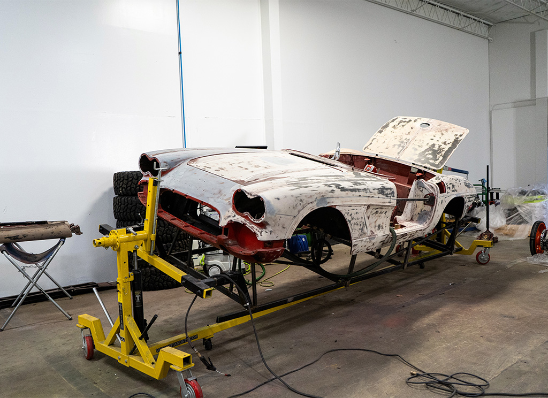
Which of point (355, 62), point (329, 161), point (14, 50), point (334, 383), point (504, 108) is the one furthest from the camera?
point (504, 108)

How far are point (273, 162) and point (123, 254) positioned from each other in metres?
1.26

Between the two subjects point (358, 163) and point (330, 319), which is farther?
point (358, 163)

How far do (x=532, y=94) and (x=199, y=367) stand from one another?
1232 cm

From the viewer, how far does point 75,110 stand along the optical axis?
211 inches

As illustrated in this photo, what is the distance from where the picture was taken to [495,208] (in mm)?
8953

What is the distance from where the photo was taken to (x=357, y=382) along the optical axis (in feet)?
8.94

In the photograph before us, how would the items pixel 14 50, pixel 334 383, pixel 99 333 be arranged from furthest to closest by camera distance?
pixel 14 50
pixel 99 333
pixel 334 383

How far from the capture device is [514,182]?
1244 centimetres

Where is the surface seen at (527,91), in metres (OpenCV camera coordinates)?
(7.02, -2.96, 12.00)

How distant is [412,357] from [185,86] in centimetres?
486

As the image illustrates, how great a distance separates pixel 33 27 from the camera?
509 centimetres

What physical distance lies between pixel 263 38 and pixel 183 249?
399 cm

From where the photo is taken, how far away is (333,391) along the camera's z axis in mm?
2621

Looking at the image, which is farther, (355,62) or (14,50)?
(355,62)

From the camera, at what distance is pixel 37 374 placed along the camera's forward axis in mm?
3002

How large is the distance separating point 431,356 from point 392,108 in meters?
7.35

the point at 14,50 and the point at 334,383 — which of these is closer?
the point at 334,383

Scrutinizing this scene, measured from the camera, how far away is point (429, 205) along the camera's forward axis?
170 inches

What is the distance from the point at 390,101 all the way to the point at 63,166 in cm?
691

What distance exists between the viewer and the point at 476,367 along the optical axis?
2889mm

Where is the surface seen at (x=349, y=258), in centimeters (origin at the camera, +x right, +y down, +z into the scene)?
(115, 91, 664)

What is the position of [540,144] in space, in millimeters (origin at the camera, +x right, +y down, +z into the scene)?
(7223, -1485, 11758)
